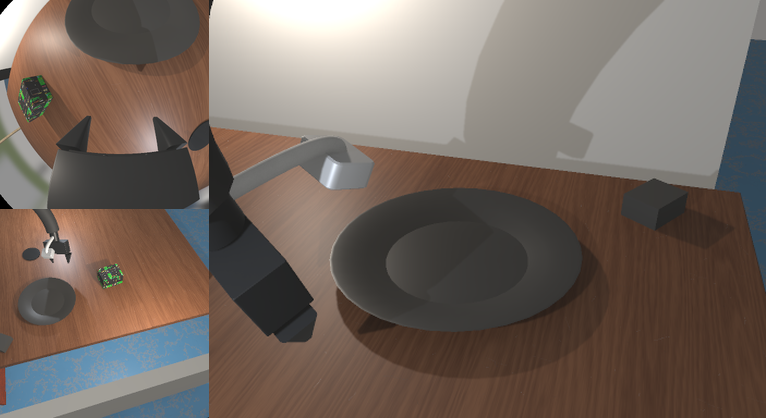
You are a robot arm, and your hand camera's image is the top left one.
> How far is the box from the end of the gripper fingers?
The box lies roughly 20.2 cm from the fingertips.
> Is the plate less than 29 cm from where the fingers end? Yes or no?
Yes
